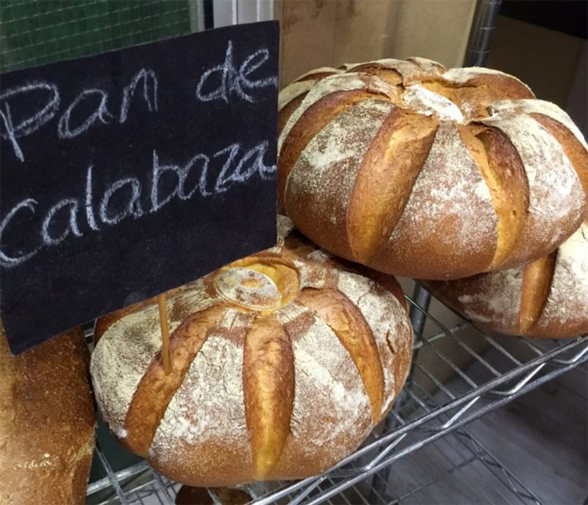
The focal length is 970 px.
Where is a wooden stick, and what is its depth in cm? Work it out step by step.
Pixel: (164, 332)
Edge pixels: (162, 293), (168, 374)
Apparent size = √((168 - 162)² + (374 - 293)²) = 81 px
Real size ≈ 6.0 cm
Depth = focal length × real size / apparent size = 970 × 6.0 / 81 = 71.9 cm
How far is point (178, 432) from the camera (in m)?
0.724
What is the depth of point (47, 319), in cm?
64.0
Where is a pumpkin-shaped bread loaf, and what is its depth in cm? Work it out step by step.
Pixel: (255, 368)
Edge pixels: (103, 413), (408, 323)
Apparent size = √((408 - 103)² + (413 - 323)²) = 318 px
Real size ≈ 24.5 cm
Depth = focal length × real size / apparent size = 970 × 24.5 / 318 = 74.7 cm
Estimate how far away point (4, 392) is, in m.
0.731
